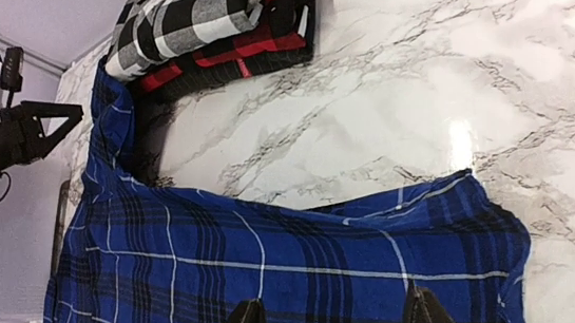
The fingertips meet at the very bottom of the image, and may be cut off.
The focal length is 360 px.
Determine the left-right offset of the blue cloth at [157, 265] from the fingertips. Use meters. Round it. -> left by 0.18 m
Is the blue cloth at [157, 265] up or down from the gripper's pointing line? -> down
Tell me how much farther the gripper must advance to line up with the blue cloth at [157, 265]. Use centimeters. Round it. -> 20 cm
